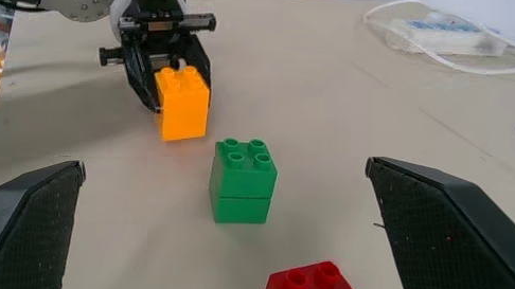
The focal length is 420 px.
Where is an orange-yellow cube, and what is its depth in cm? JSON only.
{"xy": [183, 89], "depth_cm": 29.7}
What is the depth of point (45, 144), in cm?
30.5
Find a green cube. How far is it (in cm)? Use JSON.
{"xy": [244, 170], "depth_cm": 22.8}
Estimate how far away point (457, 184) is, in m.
0.077
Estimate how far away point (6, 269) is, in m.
0.063
